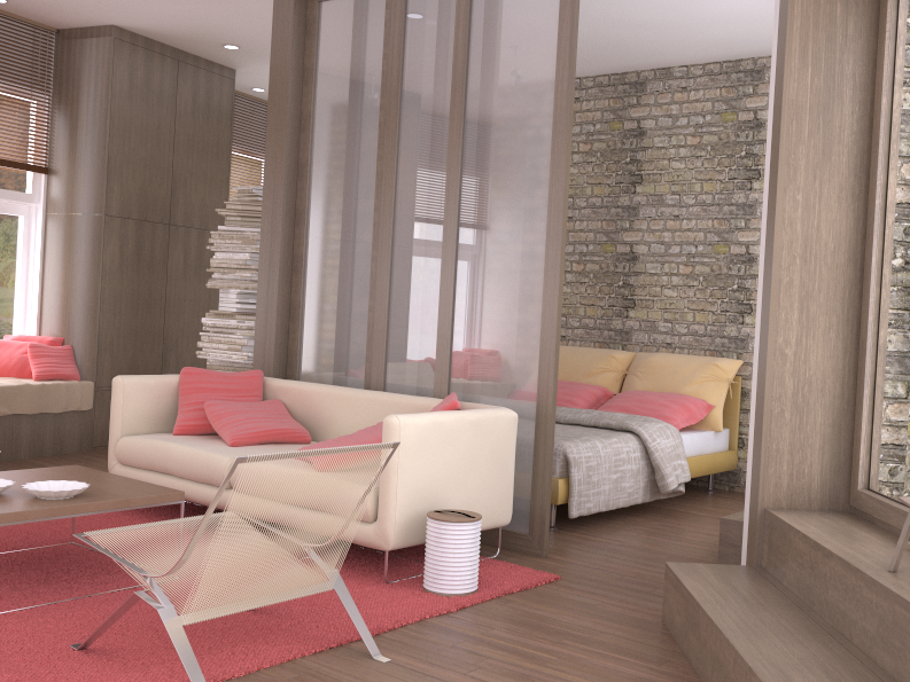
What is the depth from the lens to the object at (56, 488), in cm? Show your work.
Opposite edges: (22, 487), (89, 487)
Actual size across the view ≈ 26.4 cm
Apparent size = 89 − 22 = 67 px
Focal length ≈ 1020 px
Distance from the camera = focal length × actual size / apparent size = 1020 × 26.4 / 67 = 401.9 cm
